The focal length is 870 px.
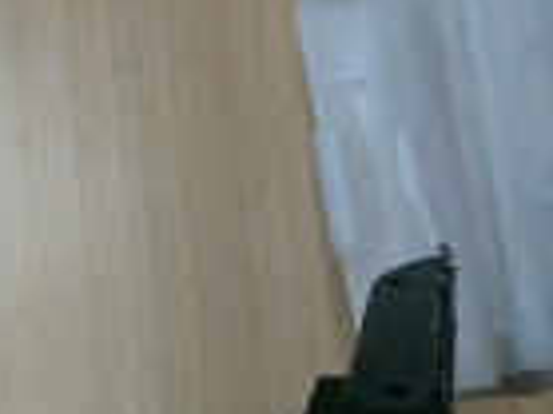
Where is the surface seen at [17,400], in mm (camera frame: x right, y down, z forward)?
(-53, 41, 198)

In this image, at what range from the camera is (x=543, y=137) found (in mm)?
72

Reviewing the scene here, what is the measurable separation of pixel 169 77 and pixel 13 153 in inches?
1.48

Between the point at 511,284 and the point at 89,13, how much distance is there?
0.514 feet

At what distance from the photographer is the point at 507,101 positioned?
0.247 feet

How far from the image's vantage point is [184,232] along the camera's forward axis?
0.636ft

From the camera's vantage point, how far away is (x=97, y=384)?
0.194 metres

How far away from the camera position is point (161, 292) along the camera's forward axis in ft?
0.634

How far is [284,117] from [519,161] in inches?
4.79

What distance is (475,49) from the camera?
0.076 meters

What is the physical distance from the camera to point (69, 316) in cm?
19.8

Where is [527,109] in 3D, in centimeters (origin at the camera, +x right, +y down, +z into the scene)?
(2.2, -0.9, 7.5)

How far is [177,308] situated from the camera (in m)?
0.192

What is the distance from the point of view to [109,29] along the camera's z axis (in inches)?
8.08

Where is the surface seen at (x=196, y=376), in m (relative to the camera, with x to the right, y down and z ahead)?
(-0.016, 0.036, 0.188)
